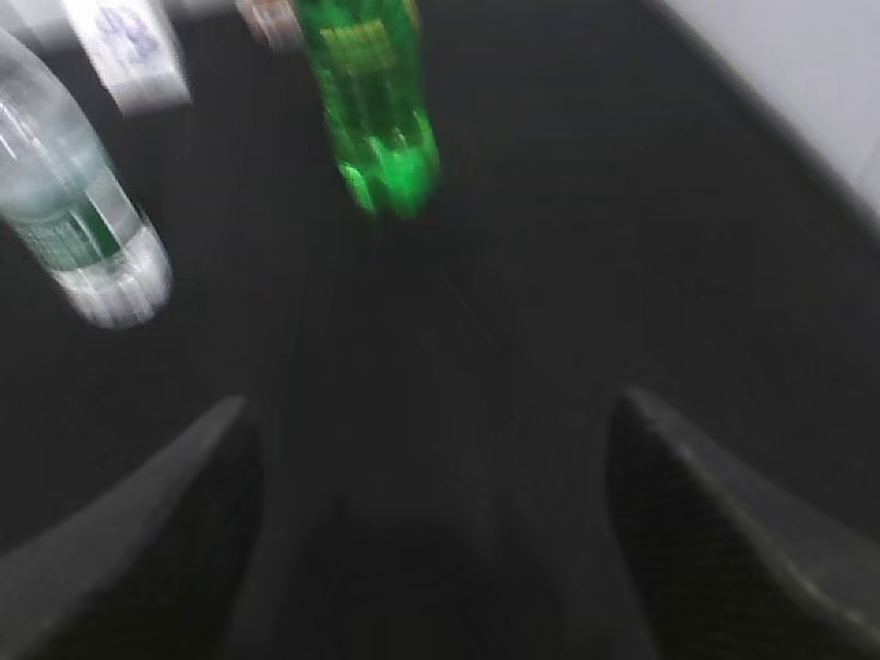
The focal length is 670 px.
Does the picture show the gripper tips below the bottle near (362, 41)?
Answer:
Yes.
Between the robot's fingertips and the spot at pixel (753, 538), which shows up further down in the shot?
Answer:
The spot at pixel (753, 538).
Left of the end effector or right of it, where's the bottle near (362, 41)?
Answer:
Left.
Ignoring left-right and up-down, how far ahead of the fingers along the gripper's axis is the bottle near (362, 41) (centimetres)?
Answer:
23.6 cm.
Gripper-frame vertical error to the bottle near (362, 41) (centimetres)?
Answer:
Up by 5.4 cm.
